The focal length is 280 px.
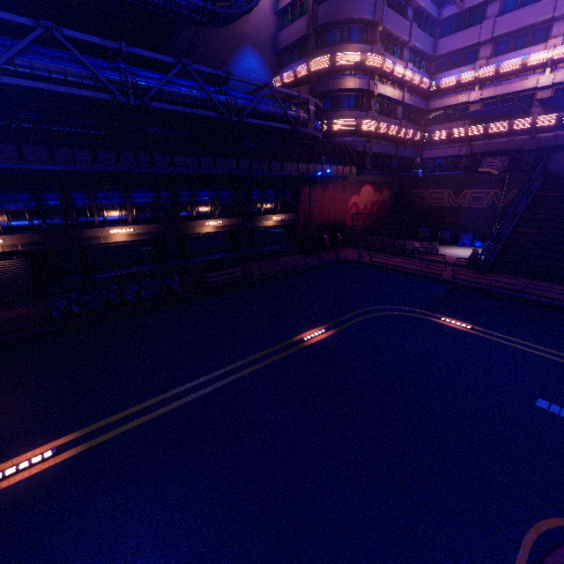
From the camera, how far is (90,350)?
937 centimetres

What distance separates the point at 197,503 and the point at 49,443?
366 centimetres

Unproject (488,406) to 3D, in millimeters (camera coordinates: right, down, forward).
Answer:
(5001, 3018, 6824)

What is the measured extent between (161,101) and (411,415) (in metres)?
17.0

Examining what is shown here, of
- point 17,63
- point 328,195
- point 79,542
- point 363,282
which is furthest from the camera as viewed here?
point 328,195

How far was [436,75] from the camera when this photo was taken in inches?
1127

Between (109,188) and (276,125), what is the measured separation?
10118 mm

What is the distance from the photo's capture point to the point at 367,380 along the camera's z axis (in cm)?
780

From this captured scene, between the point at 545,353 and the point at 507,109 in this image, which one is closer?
the point at 545,353

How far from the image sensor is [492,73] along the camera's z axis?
25047mm

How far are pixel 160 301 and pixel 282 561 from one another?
10.9m

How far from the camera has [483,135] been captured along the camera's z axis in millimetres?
26797

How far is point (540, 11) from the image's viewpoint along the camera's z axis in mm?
22328

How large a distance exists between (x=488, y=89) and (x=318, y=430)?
33.8 m

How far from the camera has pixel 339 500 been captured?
4801mm

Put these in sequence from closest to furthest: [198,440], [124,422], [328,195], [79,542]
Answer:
[79,542] → [198,440] → [124,422] → [328,195]

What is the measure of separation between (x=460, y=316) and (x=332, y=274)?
745 cm

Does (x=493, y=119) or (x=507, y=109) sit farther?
(x=493, y=119)

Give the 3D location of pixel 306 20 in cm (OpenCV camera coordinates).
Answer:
(205, -2206, 2381)

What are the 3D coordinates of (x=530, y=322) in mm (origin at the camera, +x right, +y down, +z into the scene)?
(9725, 1601, 11016)

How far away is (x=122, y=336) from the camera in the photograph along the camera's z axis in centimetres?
1027

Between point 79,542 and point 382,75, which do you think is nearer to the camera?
point 79,542

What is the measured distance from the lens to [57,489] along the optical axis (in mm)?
5008
